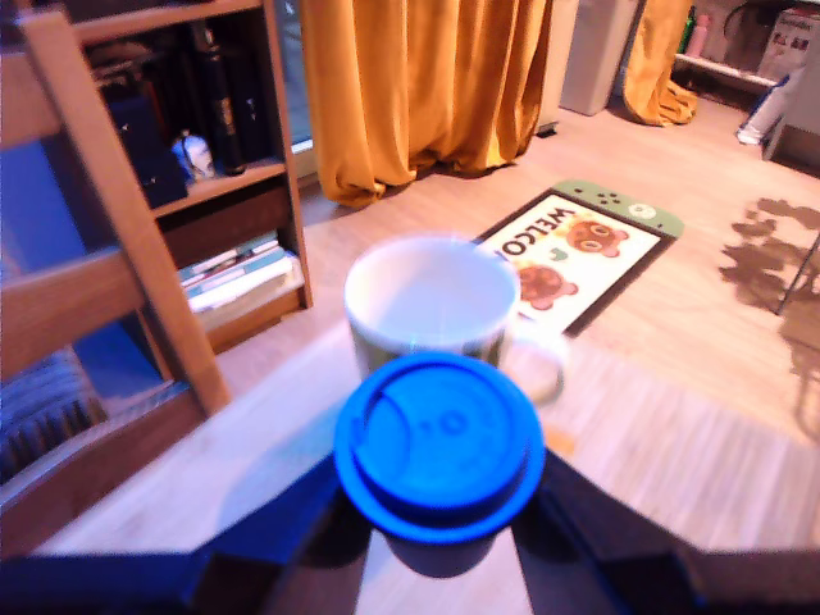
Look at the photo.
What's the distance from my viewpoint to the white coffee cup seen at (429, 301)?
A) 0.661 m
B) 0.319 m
B
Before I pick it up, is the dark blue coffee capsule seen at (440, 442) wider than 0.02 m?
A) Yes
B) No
A
